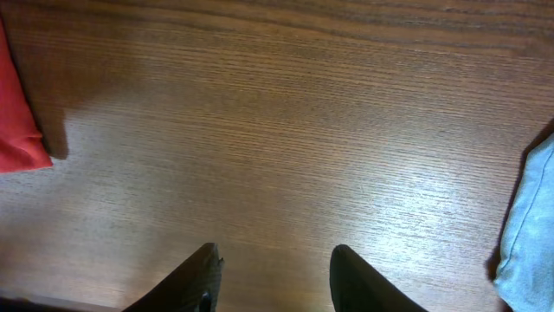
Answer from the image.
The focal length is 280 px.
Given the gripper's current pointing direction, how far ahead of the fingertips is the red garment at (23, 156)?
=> Around 13.7 centimetres forward.
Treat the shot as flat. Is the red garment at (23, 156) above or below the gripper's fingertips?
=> The red garment at (23, 156) appears above the gripper's fingertips in the shot.
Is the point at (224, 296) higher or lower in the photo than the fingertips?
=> The point at (224, 296) is lower in the photo.
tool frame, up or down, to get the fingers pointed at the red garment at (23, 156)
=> It's down in the gripper's frame.
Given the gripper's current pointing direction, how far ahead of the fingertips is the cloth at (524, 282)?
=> Around 8.9 centimetres forward.
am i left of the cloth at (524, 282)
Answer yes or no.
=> yes
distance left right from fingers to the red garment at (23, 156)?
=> About 21.0 centimetres left.
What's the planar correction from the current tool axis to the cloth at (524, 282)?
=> It's 19.7 centimetres right and 11.2 centimetres down in the gripper's frame.
